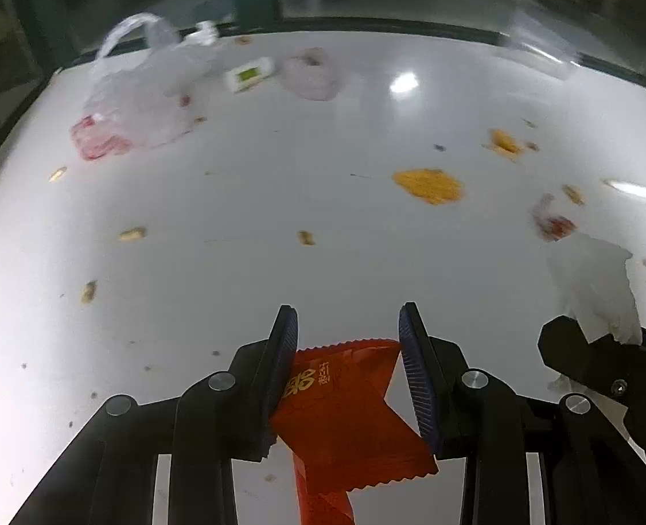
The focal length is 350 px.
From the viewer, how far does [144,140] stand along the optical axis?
0.353m

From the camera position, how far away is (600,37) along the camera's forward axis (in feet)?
1.328

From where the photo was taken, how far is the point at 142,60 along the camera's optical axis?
1.624ft

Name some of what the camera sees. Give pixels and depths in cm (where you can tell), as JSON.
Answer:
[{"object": "white table", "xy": [351, 198], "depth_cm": 32.4}, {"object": "pink roll", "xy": [310, 75], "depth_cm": 36.9}, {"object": "red snack wrapper", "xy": [345, 422], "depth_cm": 8.3}, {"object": "clear plastic bag", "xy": [143, 94]}, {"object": "small white bottle", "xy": [250, 74], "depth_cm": 40.3}]

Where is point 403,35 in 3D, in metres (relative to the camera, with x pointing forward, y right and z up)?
(0.482, 0.128, 0.370)

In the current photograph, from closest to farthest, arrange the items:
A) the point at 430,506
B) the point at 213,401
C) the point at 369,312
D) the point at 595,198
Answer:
the point at 213,401, the point at 430,506, the point at 369,312, the point at 595,198

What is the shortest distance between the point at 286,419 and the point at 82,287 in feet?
1.012

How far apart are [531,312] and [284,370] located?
0.800 feet

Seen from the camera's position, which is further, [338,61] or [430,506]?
[338,61]

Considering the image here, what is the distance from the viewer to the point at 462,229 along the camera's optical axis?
30.0 centimetres

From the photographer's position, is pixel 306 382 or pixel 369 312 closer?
pixel 306 382

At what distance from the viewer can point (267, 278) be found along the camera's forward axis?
0.287m

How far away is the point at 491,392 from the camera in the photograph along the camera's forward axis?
0.073m

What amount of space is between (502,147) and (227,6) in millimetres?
507

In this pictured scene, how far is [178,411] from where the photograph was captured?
7.1 centimetres

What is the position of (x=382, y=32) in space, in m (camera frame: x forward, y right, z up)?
(0.486, 0.094, 0.376)

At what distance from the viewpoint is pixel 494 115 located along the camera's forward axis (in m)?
0.378

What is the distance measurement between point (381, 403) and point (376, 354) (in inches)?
0.71
